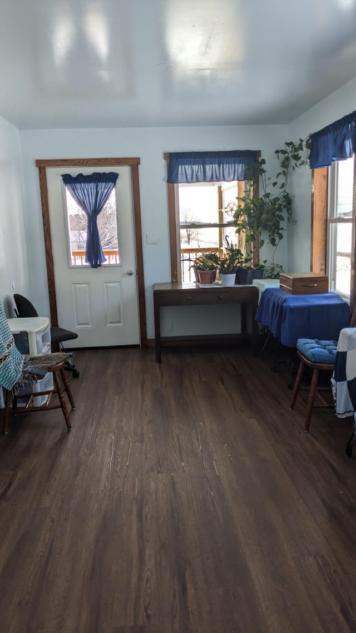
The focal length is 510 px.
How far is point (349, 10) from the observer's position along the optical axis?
8.13 feet

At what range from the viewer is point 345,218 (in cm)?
425

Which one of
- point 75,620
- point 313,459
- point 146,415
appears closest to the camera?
point 75,620

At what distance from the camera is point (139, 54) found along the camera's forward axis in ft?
9.86

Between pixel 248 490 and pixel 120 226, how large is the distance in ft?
11.6

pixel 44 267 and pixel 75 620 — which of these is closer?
pixel 75 620

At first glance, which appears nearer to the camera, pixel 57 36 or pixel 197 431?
pixel 57 36

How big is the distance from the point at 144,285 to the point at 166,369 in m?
1.16

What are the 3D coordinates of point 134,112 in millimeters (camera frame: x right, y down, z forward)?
(-388, -1813, 4547)

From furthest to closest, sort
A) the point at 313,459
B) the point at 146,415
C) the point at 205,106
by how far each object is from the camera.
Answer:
the point at 205,106
the point at 146,415
the point at 313,459

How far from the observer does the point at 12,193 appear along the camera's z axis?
4.79 meters

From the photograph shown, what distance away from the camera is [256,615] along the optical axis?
1778 millimetres

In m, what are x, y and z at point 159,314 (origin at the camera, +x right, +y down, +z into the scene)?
(-0.19, -0.02, 5.19)

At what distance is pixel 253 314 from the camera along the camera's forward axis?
5.03m

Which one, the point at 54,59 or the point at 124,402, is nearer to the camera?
the point at 54,59

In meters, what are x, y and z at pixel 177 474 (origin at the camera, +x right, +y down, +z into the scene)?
(0.00, 0.86, 2.80)

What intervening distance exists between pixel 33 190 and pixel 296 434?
368cm

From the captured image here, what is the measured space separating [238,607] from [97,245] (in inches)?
163

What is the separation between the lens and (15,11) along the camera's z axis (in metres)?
2.38

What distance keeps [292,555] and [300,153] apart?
4.07 metres

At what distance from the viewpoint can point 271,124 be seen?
212 inches

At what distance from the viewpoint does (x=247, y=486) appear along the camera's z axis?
8.66 ft

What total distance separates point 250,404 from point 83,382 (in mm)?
1544
